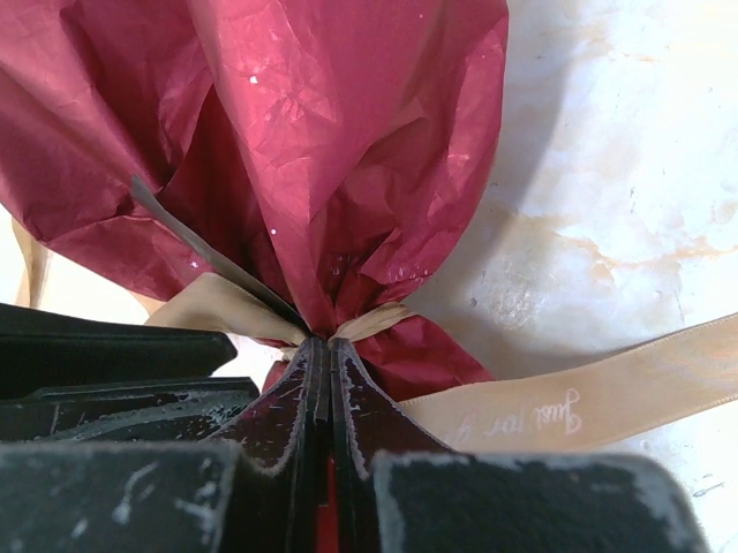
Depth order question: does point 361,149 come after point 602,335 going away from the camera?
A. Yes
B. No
B.
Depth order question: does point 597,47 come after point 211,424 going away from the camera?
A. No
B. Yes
B.
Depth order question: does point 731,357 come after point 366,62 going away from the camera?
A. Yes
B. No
A.
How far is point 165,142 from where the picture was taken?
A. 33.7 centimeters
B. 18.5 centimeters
B.
